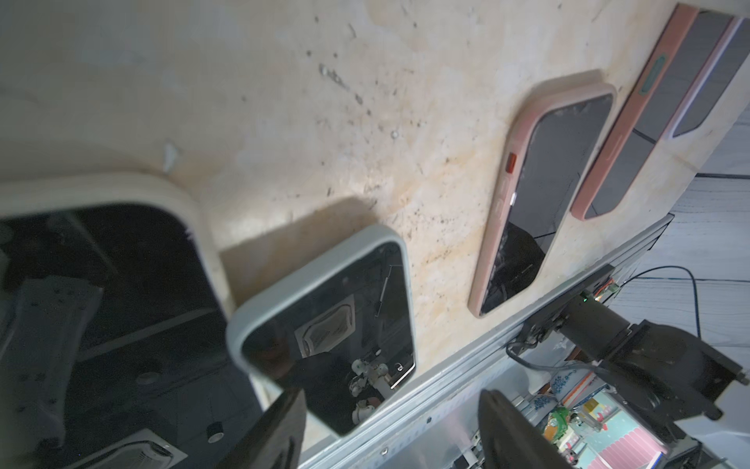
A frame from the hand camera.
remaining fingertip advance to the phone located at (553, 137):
8.1 centimeters.
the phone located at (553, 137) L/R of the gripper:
Right.
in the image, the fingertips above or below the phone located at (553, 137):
Below.
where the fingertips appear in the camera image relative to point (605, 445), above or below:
Above.
